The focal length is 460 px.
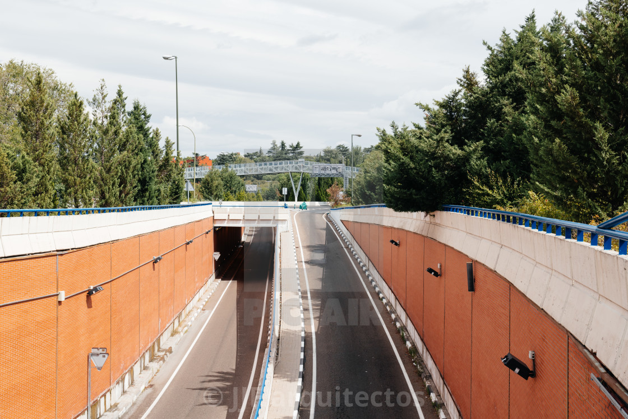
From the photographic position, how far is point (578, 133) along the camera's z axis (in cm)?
1352

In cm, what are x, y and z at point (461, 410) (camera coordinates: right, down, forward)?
(466, 636, 1449)

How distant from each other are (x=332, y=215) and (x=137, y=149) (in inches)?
1208

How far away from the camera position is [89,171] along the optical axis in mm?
27250

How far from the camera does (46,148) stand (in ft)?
76.9

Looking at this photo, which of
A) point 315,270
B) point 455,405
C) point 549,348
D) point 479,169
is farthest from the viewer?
point 315,270

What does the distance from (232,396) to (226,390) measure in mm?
640

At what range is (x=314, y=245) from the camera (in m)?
45.0

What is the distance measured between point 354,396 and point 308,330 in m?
7.21

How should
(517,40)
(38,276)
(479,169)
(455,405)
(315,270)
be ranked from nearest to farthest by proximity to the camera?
(38,276)
(455,405)
(479,169)
(517,40)
(315,270)

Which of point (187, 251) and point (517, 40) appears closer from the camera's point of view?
point (517, 40)

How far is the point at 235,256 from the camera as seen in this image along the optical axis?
171 feet

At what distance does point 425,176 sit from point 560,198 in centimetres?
753

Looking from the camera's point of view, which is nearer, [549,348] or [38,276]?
[549,348]

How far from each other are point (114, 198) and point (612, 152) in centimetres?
2773

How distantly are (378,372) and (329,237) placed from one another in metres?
29.3

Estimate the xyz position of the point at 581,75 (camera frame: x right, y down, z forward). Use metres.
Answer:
(7.84, -3.93, 13.40)

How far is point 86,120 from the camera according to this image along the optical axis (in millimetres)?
27484

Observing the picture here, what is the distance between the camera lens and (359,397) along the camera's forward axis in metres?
17.8

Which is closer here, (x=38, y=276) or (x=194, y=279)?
(x=38, y=276)

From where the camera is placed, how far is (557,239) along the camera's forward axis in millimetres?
8461

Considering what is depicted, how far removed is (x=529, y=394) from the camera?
920 centimetres

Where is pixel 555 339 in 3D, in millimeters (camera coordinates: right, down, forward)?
(4252, 2286, 8062)
